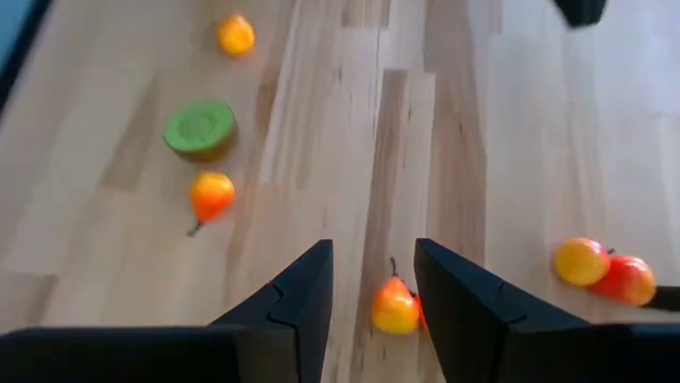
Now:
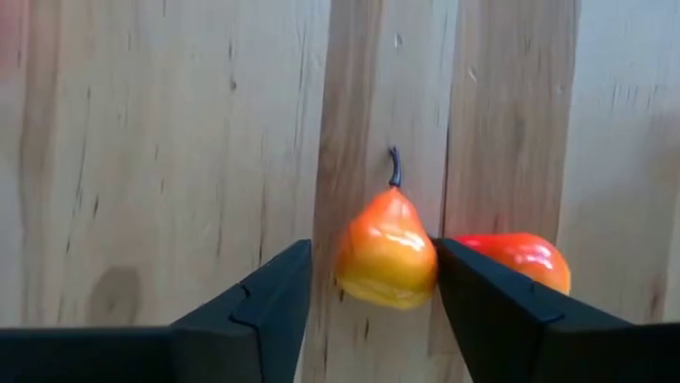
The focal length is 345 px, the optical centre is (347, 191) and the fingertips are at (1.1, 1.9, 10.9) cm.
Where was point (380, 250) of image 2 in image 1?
[390, 307]
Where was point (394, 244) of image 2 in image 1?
[397, 304]
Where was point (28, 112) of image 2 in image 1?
[232, 241]
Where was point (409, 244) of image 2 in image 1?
[403, 304]
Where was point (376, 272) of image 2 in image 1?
[388, 318]
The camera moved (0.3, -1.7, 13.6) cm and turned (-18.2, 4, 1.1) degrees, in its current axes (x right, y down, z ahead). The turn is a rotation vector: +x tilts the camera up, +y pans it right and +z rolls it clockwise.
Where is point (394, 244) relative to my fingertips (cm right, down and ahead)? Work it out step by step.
Same point in image 1: (397, 304)
Lens distortion: small
Without the rotation = (397, 304) rotated by (18.2, -4, -1.1) degrees = (372, 189)
Shift in y = 189 - 244 = -55 px
Pixels from centre = 189 - 191 = -2 px
Depth = (focal length * move down - pixels from centre * move ahead) / shift = (345 * (-1.7) - (-2) * 13.6) / (-55) = (-586.5 - (-27.2)) / (-55) = -559.3 / (-55) = 10.2 cm
Right of the camera = (x - centre x) * depth / focal length = (394 - 347) * 10.2 / 345 = 1.4 cm
Down from the camera = (y - centre y) * depth / focal length = (244 - 191) * 10.2 / 345 = 1.6 cm
From the fingertips = (right, down, depth) - fingertips = (1.4, 1.6, 10.2) - (1.1, 1.9, 10.9) = (0.3, -0.3, -0.7) cm
Would the fingertips close on that exact spot? yes
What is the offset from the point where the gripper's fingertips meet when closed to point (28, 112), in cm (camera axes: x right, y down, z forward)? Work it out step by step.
Same point in image 1: (232, 241)
Lens distortion: small
Without the rotation = (232, 241) rotated by (18.2, -4, -1.1) degrees = (204, 133)
Shift in x = 204 - 28 = 176 px
Pixels from centre = 204 - 347 = -143 px
Depth = (focal length * move right - pixels from centre * move ahead) / shift = (345 * 0.3 - (-143) * 13.6) / 176 = (103.5 - (-1944.8)) / 176 = 2048.3 / 176 = 11.6 cm
Right of the camera ≈ -10.9 cm
Down from the camera ≈ -2.7 cm
From the fingertips = (right, down, depth) - fingertips = (-10.9, -2.7, 11.6) - (1.1, 1.9, 10.9) = (-12.0, -4.6, 0.7) cm
Would the fingertips close on that exact spot? no
